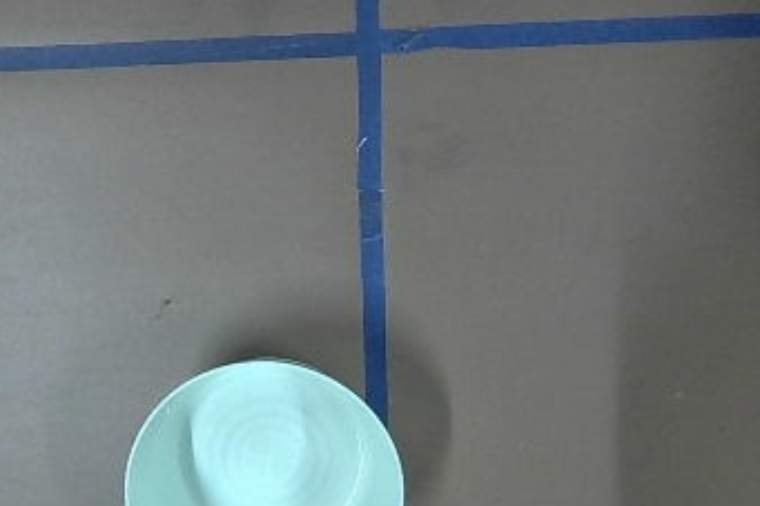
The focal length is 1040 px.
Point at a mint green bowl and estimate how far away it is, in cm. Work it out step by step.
Position in the image: (264, 469)
Edges: (125, 490), (402, 490)
Size in pixels = 402 - 125 = 277 px
True size: about 11.8 cm
Distance from the camera = focal length * true size / size in pixels = 1040 * 11.8 / 277 = 44.3 cm
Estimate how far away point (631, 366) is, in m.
0.468
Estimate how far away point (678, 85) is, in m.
0.439
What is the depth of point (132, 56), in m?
0.441
